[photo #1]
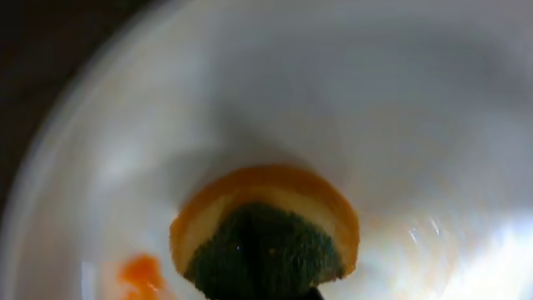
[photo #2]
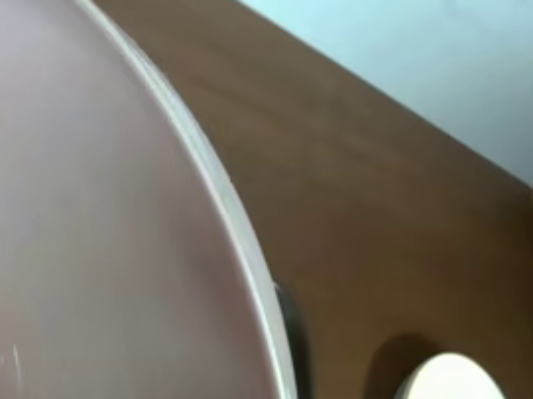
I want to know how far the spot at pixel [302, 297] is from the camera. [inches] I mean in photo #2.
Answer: 18.6
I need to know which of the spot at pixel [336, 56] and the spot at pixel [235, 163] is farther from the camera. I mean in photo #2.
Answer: spot at pixel [336, 56]
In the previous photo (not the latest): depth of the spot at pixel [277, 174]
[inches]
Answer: 3.6
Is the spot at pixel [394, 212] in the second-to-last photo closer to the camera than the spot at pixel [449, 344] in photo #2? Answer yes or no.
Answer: yes
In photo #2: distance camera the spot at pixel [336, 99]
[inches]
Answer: 24.2
